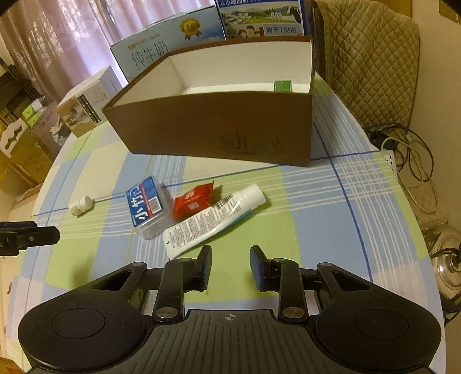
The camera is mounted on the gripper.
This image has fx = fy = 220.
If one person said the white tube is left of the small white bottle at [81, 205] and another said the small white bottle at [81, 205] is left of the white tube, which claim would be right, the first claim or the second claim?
the second claim
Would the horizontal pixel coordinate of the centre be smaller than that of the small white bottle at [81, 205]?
no
